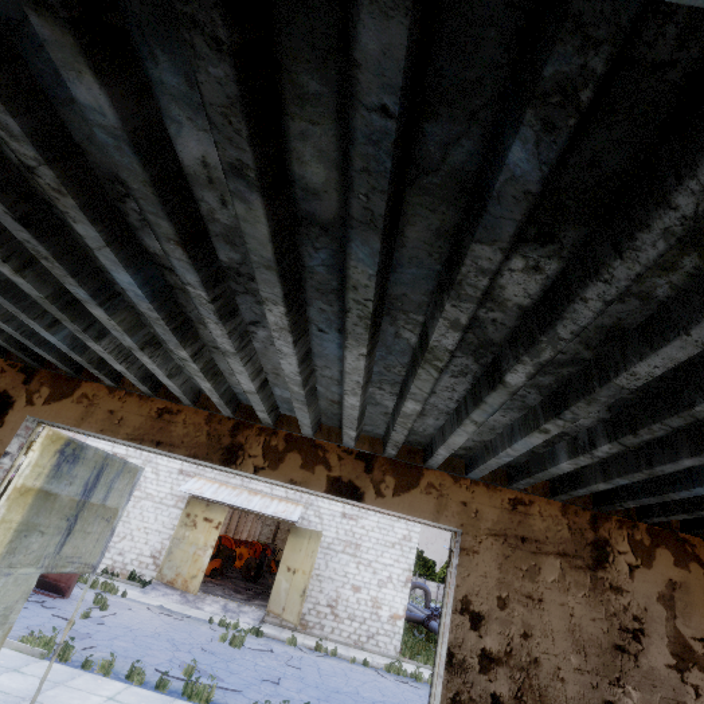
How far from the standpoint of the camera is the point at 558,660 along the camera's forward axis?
460 cm

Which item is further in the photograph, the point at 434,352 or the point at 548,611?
the point at 548,611

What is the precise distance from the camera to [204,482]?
22.9 meters

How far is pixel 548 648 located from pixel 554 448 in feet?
7.69

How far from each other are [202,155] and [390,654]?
918 inches

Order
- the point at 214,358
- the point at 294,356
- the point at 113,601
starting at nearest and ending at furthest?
the point at 294,356
the point at 214,358
the point at 113,601

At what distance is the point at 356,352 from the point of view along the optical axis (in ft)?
9.64

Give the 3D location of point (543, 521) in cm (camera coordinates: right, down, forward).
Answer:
(232, 204, 517)

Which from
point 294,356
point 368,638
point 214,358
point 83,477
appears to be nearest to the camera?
point 294,356

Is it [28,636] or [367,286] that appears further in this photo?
[28,636]

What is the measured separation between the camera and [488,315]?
7.99ft

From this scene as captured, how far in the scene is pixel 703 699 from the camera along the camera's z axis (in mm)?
4469

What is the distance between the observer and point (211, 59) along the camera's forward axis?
1323mm

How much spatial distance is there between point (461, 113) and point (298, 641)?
21.4 m

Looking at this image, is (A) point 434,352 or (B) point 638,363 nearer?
(B) point 638,363

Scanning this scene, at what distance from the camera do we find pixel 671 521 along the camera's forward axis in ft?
16.7

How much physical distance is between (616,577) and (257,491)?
20.6 meters

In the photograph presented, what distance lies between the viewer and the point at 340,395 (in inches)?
170

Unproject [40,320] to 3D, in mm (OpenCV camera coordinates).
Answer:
(-2939, -310, 4190)

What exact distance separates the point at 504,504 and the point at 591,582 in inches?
48.3

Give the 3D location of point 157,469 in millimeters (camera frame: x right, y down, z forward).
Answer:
(-10332, 6234, 23643)

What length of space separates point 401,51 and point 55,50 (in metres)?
1.17

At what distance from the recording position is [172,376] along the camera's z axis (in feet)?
15.7
